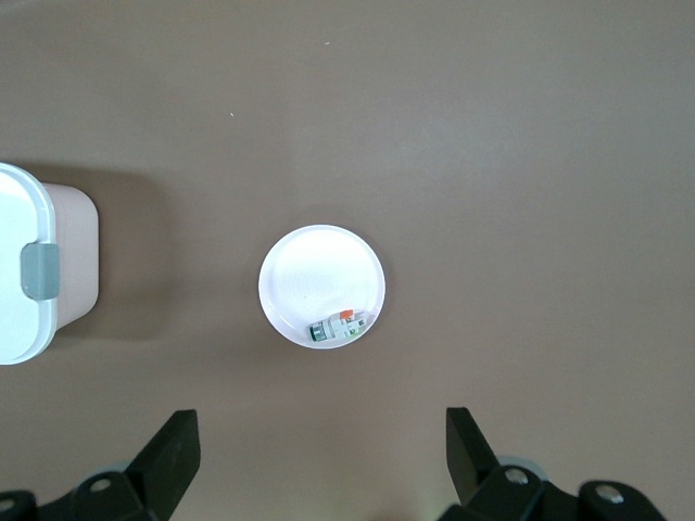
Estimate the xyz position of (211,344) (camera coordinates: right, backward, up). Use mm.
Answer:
(-213, -644, -127)

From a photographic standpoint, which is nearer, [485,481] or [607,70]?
[485,481]

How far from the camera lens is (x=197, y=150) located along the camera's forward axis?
0.607 metres

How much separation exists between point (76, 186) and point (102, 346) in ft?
0.811

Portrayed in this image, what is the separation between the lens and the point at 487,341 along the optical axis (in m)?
0.635

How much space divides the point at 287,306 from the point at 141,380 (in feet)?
0.862

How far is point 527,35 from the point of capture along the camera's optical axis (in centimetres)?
57.7

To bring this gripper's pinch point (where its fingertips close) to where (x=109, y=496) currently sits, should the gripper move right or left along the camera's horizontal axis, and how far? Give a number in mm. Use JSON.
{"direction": "left", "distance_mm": 46}

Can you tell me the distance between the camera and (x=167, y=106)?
600 mm

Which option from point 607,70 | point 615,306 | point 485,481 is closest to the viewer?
point 485,481

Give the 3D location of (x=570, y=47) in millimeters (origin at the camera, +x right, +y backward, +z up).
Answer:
(307, -578, 299)

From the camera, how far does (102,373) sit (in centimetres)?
65.4

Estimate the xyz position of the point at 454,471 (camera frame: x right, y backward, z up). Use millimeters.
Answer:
(34, -136, -68)

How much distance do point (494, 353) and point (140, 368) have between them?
548 millimetres

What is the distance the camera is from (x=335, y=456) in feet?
2.181

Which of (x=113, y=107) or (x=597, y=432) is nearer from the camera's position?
(x=113, y=107)

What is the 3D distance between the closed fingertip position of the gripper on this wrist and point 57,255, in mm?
461

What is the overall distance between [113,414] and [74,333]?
14.1cm

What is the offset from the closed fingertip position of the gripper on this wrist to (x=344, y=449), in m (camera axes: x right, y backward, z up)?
(0.003, -0.499, -0.238)

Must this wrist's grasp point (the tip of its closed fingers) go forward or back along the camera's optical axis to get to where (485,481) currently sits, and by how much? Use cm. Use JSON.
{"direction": "back", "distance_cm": 5.9}

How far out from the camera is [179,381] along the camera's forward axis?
0.653m

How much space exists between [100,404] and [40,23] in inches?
22.40

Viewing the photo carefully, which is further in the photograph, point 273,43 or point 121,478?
point 273,43

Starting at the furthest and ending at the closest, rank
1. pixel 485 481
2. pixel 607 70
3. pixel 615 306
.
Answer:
pixel 615 306 > pixel 607 70 > pixel 485 481

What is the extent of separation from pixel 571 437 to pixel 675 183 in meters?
0.411

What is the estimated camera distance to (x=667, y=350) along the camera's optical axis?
63.2 centimetres

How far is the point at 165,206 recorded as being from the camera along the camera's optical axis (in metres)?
0.619
